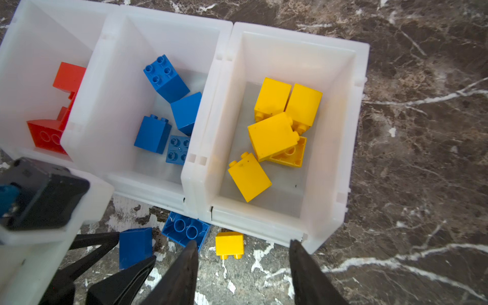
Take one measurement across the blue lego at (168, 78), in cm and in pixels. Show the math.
Real size ≈ 3.1 cm
Edges: (154, 88), (177, 72)
Size in the image = √((177 - 154)² + (88 - 72)²) = 28 px
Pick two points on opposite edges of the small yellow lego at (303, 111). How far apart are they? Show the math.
Real size ≈ 3.2 cm
Edges: (287, 105), (315, 115)
Size in the image = √((315 - 287)² + (115 - 105)²) = 30 px
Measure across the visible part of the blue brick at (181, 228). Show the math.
Real size ≈ 4.8 cm
Edges: (166, 222), (204, 239)
Size in the image = √((204 - 166)² + (239 - 222)²) = 42 px
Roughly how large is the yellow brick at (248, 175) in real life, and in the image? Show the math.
Real size ≈ 3.8 cm
Edges: (239, 161), (259, 193)
Size in the image = √((259 - 239)² + (193 - 161)²) = 38 px
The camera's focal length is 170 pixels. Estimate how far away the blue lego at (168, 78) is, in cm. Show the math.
Distance from the camera = focal length × real size / size in the image = 170 × 3.1 / 28 = 18.8 cm
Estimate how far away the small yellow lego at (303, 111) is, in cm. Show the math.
Distance from the camera = focal length × real size / size in the image = 170 × 3.2 / 30 = 18.1 cm
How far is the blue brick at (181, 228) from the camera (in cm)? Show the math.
Distance from the camera = focal length × real size / size in the image = 170 × 4.8 / 42 = 19.4 cm
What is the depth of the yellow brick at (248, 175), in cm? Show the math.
Distance from the camera = focal length × real size / size in the image = 170 × 3.8 / 38 = 17.0 cm
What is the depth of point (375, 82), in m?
0.219
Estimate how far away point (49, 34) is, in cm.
20.7
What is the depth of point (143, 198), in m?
0.184
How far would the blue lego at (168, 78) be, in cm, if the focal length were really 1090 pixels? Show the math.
Distance from the camera = focal length × real size / size in the image = 1090 × 3.1 / 28 = 120.7 cm
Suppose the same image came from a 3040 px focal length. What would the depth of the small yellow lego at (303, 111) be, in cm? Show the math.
Distance from the camera = focal length × real size / size in the image = 3040 × 3.2 / 30 = 324.3 cm
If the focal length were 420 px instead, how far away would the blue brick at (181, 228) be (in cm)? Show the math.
Distance from the camera = focal length × real size / size in the image = 420 × 4.8 / 42 = 48.0 cm
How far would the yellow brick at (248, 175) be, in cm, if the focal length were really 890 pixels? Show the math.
Distance from the camera = focal length × real size / size in the image = 890 × 3.8 / 38 = 89.0 cm
